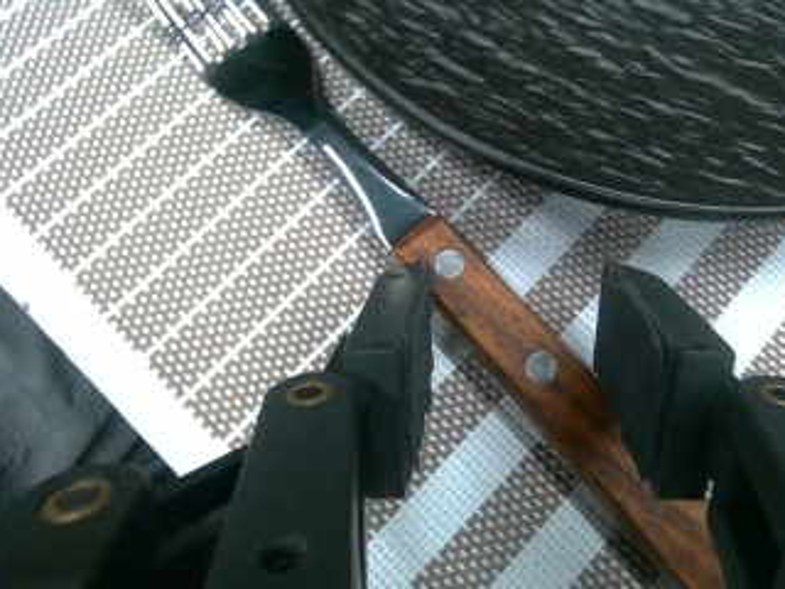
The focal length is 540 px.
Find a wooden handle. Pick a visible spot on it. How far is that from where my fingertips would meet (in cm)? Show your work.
Where the fingertips would meet: at (514, 325), depth ≈ 11.2 cm
Wooden handle: at (511, 334), depth ≈ 9.5 cm
Ahead = object depth - fingertip depth = 9.5 - 11.2 = -1.7 cm
Right of the fingertips ≈ -0.2 cm
Down from the fingertips ≈ 0.1 cm
Straight-line distance = √(ahead² + right² + down²) = √((-1.7)² + (-0.2)² + 0.1²) = 1.7 cm
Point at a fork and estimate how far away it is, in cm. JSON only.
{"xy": [251, 55], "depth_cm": 12.8}
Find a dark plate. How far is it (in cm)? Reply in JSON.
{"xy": [680, 106], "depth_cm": 11.1}
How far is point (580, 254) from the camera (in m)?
0.12
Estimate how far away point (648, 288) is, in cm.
8.5
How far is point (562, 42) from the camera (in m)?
0.12
